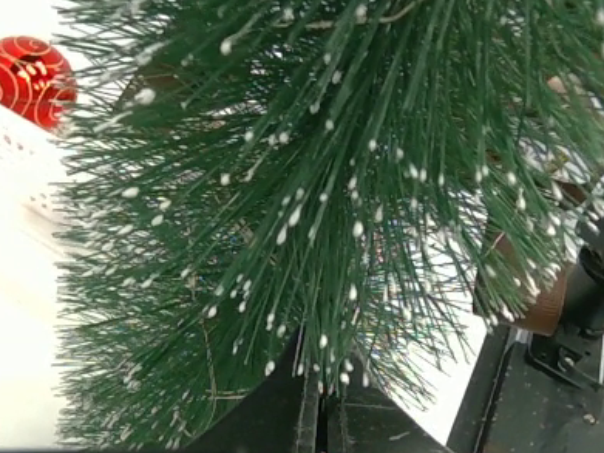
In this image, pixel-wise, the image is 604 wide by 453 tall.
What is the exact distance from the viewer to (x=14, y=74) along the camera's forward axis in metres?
0.483

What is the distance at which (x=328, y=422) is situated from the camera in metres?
0.090

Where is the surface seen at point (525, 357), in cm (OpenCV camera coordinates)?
(19.9, 11.6, 52.2)

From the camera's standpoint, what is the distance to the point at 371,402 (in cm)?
9.4

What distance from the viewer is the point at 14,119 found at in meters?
0.480

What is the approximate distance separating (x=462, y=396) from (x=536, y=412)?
6.6 centimetres

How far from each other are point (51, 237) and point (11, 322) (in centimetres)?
8.4

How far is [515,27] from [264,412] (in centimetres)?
6.4

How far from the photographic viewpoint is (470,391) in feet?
1.554

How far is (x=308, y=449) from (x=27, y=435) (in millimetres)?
311

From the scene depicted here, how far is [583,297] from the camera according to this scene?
0.549m

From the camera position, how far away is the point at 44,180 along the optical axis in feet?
1.612

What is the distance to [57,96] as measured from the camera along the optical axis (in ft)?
1.629

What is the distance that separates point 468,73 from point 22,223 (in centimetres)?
43.7

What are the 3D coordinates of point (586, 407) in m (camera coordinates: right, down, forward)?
(0.241, 0.153, 0.494)

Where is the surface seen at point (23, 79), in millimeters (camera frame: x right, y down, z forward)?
(-218, -114, 485)

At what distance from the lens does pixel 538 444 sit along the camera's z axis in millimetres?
449
